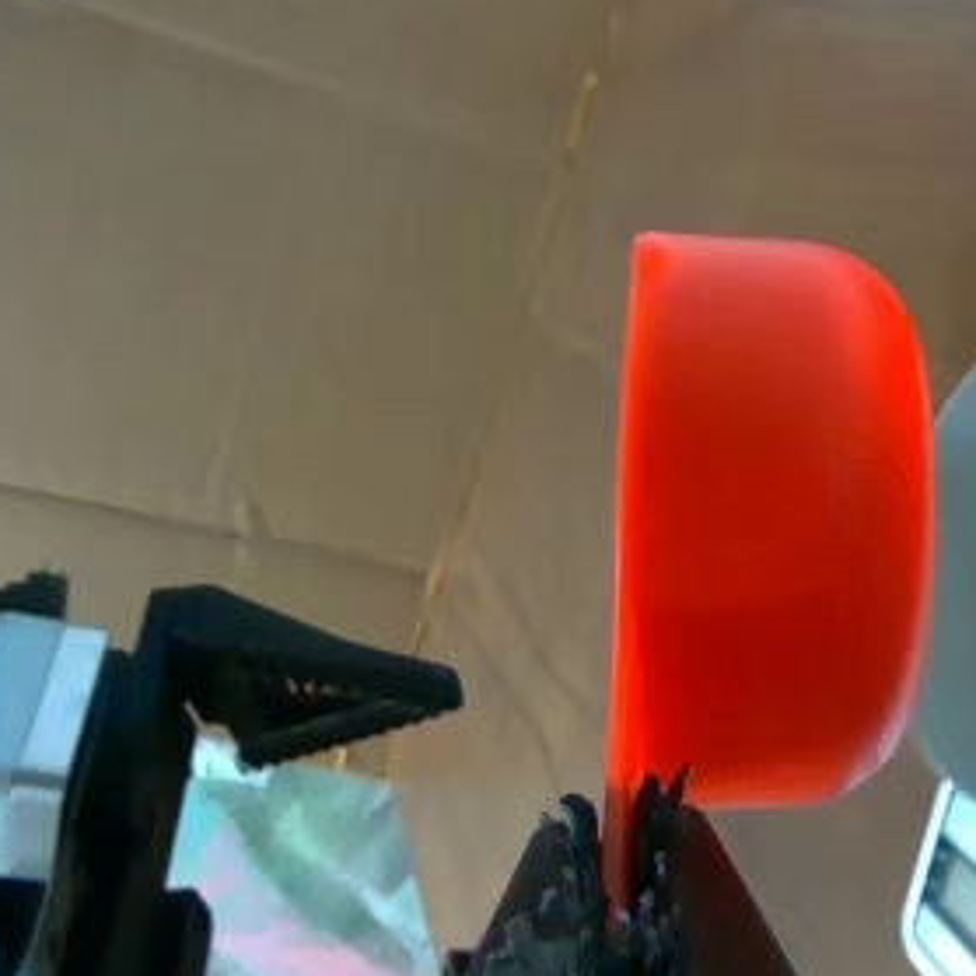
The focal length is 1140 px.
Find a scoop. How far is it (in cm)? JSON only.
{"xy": [774, 536], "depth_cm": 10.0}
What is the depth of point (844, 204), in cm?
53.0
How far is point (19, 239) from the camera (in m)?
0.889
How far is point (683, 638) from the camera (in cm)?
9.9
